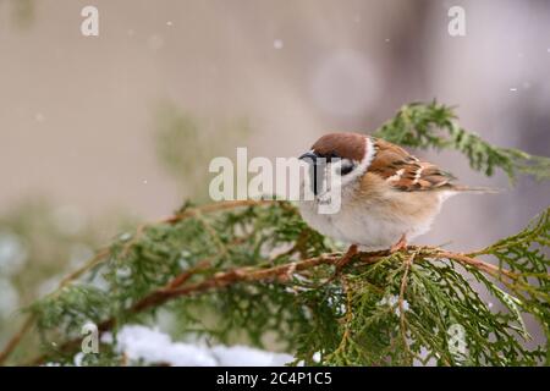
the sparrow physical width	65 millimeters
